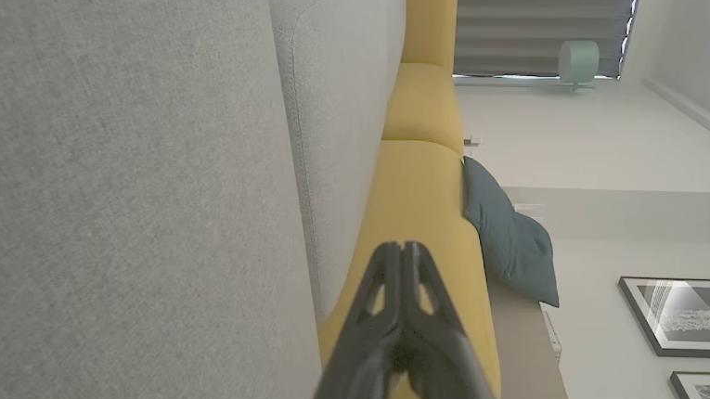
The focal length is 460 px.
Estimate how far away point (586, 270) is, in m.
2.017
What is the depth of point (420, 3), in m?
2.648
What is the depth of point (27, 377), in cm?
14.3
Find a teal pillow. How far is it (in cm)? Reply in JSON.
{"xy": [509, 238], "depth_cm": 141.0}
